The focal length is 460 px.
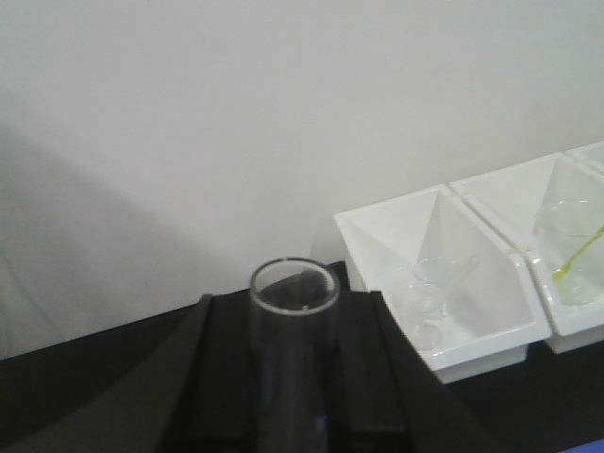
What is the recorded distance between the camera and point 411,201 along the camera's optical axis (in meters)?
0.63

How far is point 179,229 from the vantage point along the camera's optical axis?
664 millimetres

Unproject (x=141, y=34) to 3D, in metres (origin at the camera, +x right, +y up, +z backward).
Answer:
(-0.182, 0.207, -0.549)

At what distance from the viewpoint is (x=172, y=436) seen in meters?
0.07

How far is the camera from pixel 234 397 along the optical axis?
0.263 ft

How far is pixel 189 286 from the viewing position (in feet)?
2.32

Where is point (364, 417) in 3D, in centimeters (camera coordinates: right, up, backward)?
(1.1, -3.3, -7.4)

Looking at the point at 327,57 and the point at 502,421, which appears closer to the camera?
the point at 502,421

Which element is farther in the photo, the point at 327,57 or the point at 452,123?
the point at 452,123

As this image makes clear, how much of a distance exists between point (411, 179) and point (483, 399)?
318 mm

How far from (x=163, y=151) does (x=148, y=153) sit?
0.02 meters

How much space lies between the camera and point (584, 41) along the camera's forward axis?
0.63 metres

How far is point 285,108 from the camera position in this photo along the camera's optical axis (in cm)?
61.2

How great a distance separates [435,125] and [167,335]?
1.589 feet

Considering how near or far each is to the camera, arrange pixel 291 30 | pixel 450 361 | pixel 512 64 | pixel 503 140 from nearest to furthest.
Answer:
pixel 450 361 → pixel 291 30 → pixel 512 64 → pixel 503 140

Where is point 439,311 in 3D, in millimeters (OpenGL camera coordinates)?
(168, -120, -548)

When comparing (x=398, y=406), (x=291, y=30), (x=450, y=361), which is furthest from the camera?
(x=291, y=30)

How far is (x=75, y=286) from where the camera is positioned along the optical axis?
2.225 ft

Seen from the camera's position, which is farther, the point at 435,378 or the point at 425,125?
the point at 425,125

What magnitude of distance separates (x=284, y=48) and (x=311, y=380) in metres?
0.54

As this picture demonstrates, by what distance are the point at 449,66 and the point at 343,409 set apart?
0.62 meters

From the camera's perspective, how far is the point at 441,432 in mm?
69
